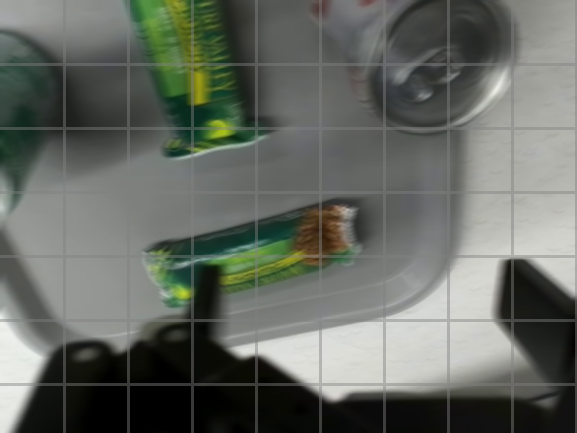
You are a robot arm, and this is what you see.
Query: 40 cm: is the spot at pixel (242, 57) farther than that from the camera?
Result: Nope.
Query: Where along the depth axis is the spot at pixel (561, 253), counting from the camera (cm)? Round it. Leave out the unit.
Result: 40
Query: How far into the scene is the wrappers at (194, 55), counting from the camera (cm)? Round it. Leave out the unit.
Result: 25
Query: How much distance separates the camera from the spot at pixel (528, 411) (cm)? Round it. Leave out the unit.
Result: 9
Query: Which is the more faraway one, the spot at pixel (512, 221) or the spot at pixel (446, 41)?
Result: spot at pixel (512, 221)
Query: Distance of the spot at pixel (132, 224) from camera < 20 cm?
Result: Nope.
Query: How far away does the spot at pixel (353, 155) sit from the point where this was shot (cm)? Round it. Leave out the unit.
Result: 32
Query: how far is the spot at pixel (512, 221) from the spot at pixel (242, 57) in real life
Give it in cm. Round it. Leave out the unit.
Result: 23
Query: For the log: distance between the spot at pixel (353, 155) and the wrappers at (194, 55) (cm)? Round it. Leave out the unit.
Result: 12
